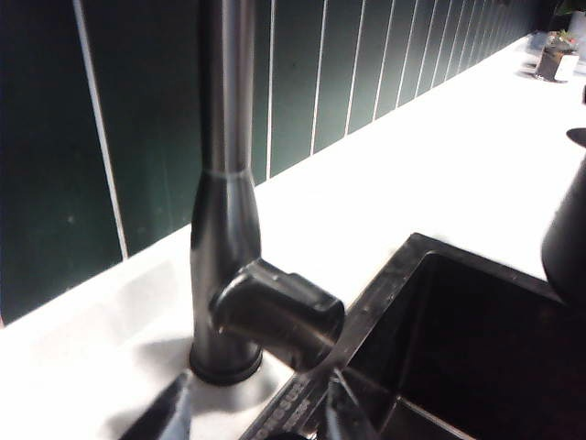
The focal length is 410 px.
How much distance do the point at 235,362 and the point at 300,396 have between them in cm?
4.6

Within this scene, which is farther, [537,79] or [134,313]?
[537,79]

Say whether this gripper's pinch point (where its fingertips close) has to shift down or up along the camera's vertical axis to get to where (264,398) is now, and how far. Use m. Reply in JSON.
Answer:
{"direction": "down", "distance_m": 0.074}

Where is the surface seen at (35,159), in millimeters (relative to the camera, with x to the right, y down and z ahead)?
(-132, -31, 208)

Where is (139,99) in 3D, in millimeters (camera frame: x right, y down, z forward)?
(-95, -72, 247)

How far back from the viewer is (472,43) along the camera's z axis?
87.3cm

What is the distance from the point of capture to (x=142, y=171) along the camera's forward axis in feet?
0.88

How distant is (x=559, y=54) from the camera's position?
110.1 cm

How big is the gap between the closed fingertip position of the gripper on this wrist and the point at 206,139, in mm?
133

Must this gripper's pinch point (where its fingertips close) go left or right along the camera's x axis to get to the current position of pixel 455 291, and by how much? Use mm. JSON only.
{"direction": "right", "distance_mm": 161}

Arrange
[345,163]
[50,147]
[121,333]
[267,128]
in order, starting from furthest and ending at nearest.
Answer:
[345,163]
[267,128]
[121,333]
[50,147]

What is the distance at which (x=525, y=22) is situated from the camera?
4.449ft

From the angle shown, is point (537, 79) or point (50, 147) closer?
point (50, 147)

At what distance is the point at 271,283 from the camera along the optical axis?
8.70 inches

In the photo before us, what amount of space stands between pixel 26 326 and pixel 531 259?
428 millimetres

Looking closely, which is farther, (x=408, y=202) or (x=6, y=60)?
(x=408, y=202)

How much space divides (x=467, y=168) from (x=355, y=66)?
0.800ft

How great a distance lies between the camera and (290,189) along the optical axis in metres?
0.41

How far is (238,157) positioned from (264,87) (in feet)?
0.53

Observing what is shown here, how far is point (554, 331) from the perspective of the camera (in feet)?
1.22

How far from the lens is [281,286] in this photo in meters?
0.22

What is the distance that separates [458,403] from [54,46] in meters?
0.48

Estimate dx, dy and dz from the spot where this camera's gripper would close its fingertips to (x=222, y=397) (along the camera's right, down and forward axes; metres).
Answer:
(-0.040, 0.073, 0.168)

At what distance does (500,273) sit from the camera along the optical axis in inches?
15.26

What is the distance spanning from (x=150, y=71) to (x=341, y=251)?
0.24 meters

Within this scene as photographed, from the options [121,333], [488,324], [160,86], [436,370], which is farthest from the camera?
[436,370]

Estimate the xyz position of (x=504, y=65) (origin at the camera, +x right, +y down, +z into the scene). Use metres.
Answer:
(0.598, -0.458, 1.231)
